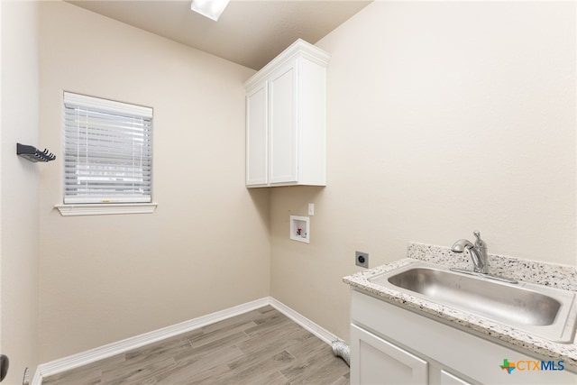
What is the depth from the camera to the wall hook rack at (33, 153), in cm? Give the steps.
Edge pixels: (16, 149), (55, 159)
Actual span across the line of sight: about 20.9 cm
Span in pixels = sqrt((55 - 16)^2 + (159 - 149)^2) = 40 px
Focal length: about 240 px
Depth = focal length * actual span / span in pixels = 240 * 20.9 / 40 = 125.4 cm
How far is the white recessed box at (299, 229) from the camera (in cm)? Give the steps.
Edge pixels: (300, 216), (300, 241)
Actual span across the line of sight: about 26.3 cm
Span in pixels = 241 - 216 = 25 px
Depth = focal length * actual span / span in pixels = 240 * 26.3 / 25 = 252.5 cm
